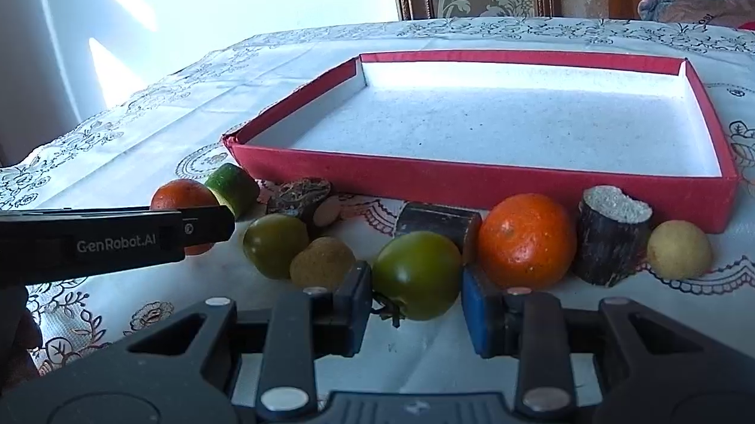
Input: Does the green fruit at column 417, row 270 stretch wider than 5 centimeters? True or false?
Output: False
Input: Where along the depth axis is the green fruit at column 417, row 270, counting from the camera?
Output: 13.5 centimeters
